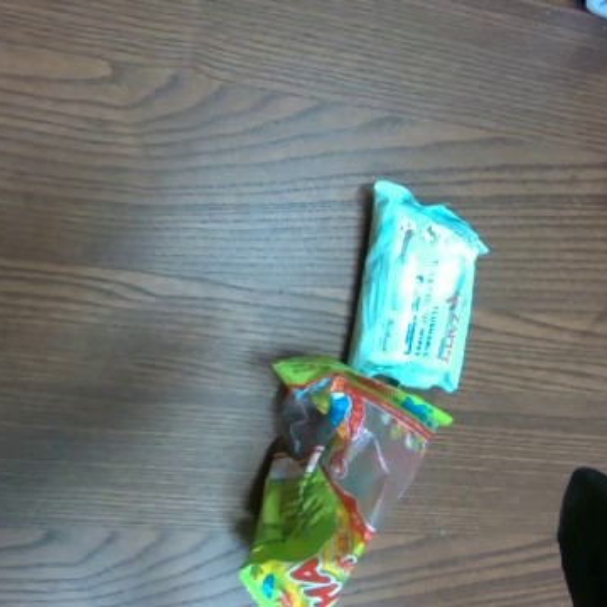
Input: What depth would a depth sensor at the camera report for the packet at 425,247?
A: 235 millimetres
B: 336 millimetres
Output: B: 336 millimetres
Input: Give your best guess for how wide the packet at 425,247 is.
A: 26 millimetres
B: 43 millimetres
C: 69 millimetres
Output: C: 69 millimetres
Input: Length of the packet at 425,247?
A: 60 millimetres
B: 31 millimetres
C: 113 millimetres
Output: C: 113 millimetres
